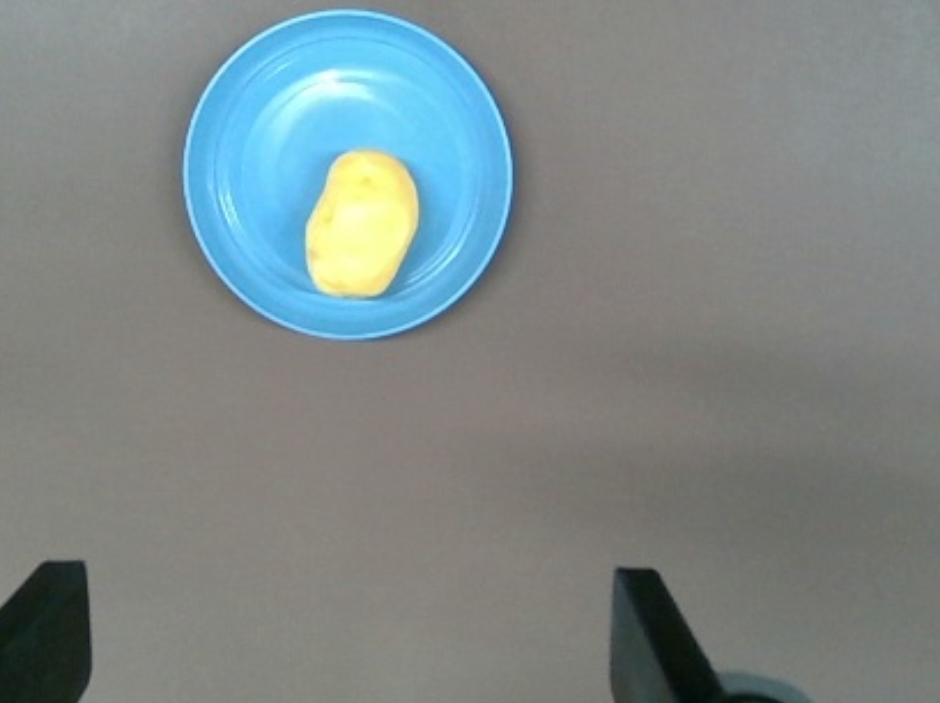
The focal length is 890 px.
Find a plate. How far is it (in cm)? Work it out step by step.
Position in the image: (332, 83)
Endpoints: (348, 10), (348, 338)
Apparent size = 338 − 10 = 328 px
Physical size ≈ 19.8 cm
Depth = focal length × physical size ÷ apparent size = 890 × 19.8 ÷ 328 = 53.7 cm
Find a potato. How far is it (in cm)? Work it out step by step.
Position in the image: (361, 221)
Endpoints: (333, 296), (389, 158)
Apparent size = √((389 − 333)² + (296 − 158)²) = 149 px
Physical size ≈ 8.8 cm
Depth = focal length × physical size ÷ apparent size = 890 × 8.8 ÷ 149 = 52.6 cm
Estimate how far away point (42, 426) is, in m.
0.587
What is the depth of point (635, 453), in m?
0.579
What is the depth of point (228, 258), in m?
0.549
